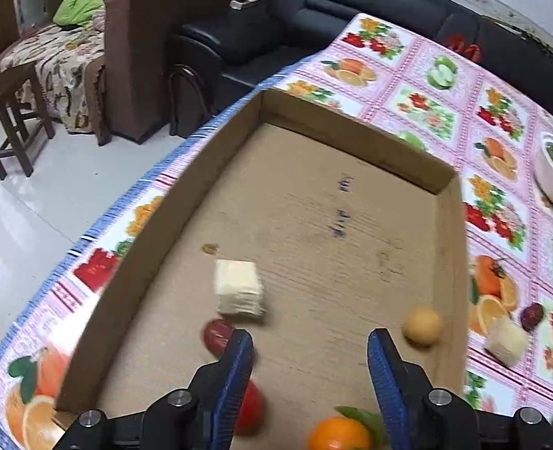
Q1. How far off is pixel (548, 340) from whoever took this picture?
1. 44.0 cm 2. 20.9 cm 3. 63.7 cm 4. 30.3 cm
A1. 2. 20.9 cm

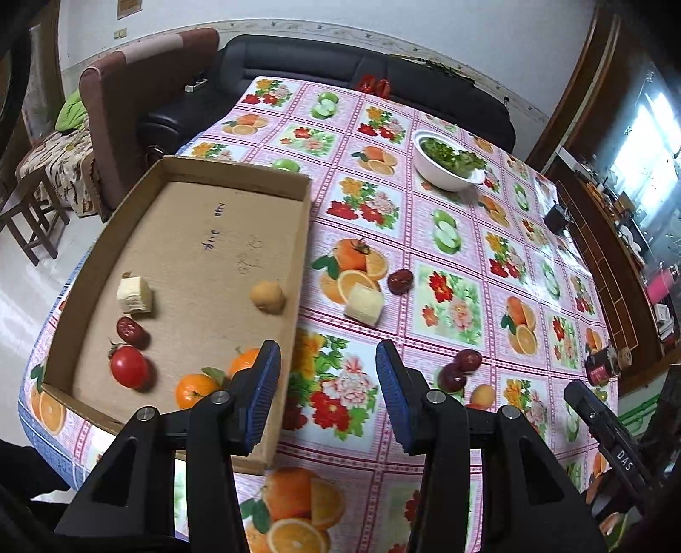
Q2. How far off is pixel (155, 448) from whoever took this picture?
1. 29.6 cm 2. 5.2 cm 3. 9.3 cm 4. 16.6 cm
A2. 2. 5.2 cm

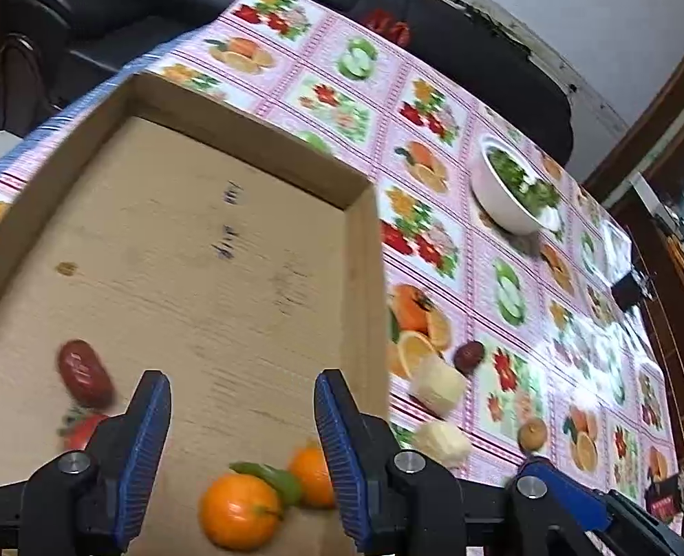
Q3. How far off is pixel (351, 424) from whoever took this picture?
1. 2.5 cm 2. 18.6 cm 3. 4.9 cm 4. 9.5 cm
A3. 4. 9.5 cm

